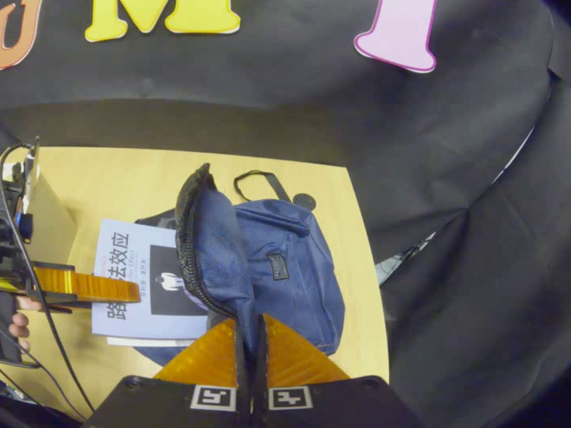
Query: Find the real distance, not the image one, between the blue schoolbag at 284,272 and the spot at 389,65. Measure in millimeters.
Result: around 483 mm
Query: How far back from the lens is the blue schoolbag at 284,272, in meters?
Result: around 0.417 m
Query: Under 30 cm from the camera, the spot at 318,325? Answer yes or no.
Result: no
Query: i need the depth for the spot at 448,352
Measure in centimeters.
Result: around 65.1 cm
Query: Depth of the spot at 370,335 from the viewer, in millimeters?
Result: around 422 mm
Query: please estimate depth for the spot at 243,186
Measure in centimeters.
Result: around 60.3 cm
